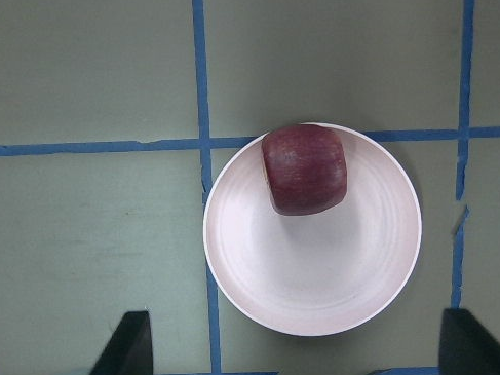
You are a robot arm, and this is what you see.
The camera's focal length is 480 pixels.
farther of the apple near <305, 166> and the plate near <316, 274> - the plate
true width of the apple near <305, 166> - 6.3 cm
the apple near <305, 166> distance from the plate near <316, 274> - 13.5 cm
